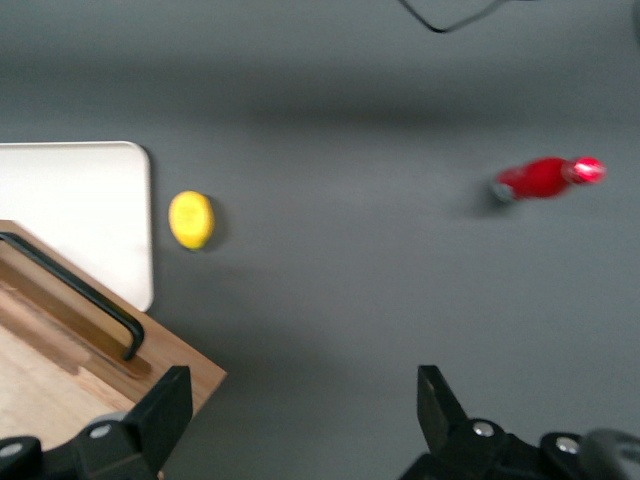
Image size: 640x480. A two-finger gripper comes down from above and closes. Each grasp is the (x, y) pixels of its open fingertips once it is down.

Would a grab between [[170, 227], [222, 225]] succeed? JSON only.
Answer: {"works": true}

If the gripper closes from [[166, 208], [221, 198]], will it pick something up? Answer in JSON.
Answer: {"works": true}

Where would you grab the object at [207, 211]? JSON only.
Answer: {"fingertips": [[170, 220], [221, 214]]}

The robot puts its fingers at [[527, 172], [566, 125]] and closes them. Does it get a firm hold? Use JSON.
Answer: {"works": false, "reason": "misses"}

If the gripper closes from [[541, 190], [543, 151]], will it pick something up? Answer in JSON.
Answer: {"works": false, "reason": "misses"}

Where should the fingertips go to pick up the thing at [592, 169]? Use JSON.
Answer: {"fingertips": [[560, 153], [568, 196]]}

